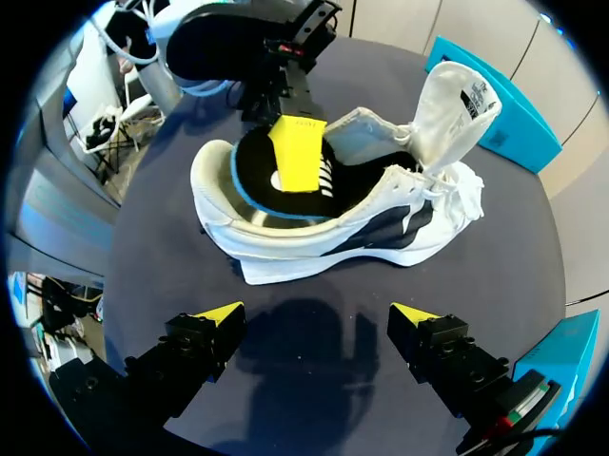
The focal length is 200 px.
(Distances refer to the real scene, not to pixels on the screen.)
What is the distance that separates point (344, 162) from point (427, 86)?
0.09m

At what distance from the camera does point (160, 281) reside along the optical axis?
17.6cm

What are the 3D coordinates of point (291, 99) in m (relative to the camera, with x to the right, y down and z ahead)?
(-0.014, -0.072, 0.088)

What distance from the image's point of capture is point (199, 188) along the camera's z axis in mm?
94

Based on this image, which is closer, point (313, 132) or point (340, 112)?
point (313, 132)

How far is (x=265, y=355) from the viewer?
160 millimetres

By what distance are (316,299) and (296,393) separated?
0.10 m

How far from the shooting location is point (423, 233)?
0.501 ft

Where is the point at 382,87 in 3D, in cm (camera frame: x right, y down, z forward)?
(13.1, -29.9, 31.3)

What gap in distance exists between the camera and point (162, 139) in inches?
9.93

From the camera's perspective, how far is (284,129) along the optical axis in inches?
3.53

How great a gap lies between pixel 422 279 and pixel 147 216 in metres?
0.36

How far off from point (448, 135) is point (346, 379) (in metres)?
0.22

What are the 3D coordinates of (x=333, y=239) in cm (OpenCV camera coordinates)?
(0.9, 0.4, 11.9)

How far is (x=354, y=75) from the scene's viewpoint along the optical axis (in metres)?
0.33

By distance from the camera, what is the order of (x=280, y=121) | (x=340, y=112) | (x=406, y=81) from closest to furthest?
(x=280, y=121), (x=340, y=112), (x=406, y=81)

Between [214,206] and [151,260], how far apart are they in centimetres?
17.6

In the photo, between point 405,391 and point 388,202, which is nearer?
point 388,202

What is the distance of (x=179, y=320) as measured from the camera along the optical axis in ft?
0.21

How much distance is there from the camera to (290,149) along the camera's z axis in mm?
94

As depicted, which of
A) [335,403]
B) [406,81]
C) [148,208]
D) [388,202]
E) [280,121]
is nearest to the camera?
[280,121]

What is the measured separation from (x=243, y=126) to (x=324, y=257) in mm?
233

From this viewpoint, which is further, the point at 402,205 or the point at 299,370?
the point at 299,370
